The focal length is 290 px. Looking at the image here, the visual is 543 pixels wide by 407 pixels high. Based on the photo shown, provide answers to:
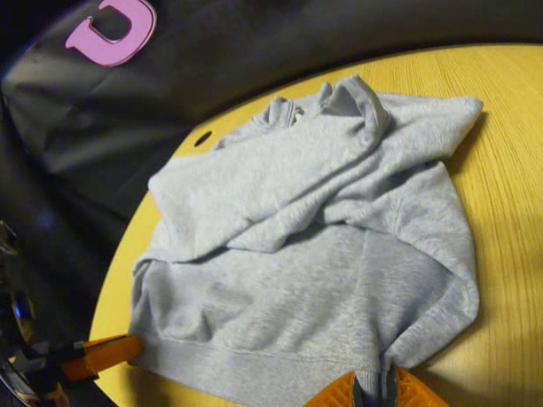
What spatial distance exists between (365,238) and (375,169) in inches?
2.50

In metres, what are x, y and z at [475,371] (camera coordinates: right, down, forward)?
(0.117, 0.115, 0.110)

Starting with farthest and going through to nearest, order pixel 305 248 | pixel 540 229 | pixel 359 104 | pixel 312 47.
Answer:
pixel 312 47, pixel 305 248, pixel 359 104, pixel 540 229

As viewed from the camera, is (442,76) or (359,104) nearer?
(359,104)

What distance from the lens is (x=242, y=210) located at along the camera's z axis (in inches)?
11.68

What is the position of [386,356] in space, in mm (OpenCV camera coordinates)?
(60, 98, 129)

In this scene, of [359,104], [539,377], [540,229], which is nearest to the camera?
[539,377]

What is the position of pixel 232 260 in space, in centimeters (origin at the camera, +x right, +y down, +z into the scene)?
(-4.2, 6.4, 28.9)

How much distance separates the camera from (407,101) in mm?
302

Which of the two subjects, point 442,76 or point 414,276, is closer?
point 414,276

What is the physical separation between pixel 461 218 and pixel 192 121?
72.1 centimetres

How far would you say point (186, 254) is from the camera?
333 mm

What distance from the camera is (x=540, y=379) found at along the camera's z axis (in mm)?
77

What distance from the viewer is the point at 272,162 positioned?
0.318 meters

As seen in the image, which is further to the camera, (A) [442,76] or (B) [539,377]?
(A) [442,76]

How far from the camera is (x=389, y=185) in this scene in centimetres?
21.3

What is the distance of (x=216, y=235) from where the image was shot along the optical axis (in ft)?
1.012

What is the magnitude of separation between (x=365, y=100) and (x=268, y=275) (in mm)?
186

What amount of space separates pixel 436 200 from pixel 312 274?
117 millimetres

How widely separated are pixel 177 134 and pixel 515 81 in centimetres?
78.2

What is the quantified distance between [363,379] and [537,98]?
0.393 metres

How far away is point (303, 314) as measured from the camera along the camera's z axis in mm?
200

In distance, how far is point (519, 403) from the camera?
76 millimetres
